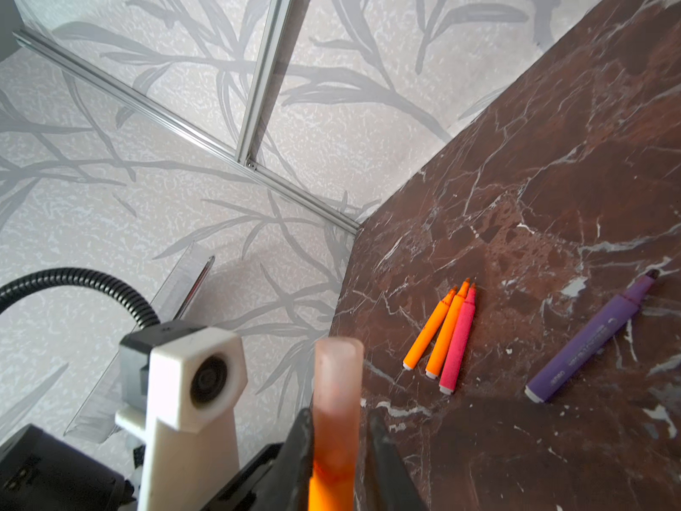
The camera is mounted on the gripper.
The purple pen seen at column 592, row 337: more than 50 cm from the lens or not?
No.
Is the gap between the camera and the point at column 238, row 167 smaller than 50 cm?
No.
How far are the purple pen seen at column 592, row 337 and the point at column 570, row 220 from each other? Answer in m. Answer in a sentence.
A string stretched from the purple pen seen at column 592, row 337 to the point at column 570, row 220 would measure 0.117 m.
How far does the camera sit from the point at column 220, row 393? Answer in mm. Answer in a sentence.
The point at column 220, row 393 lies at roughly 124 mm from the camera.
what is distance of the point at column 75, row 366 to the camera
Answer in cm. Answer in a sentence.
From the viewpoint of this photo, the point at column 75, row 366 is 53.7 cm away.
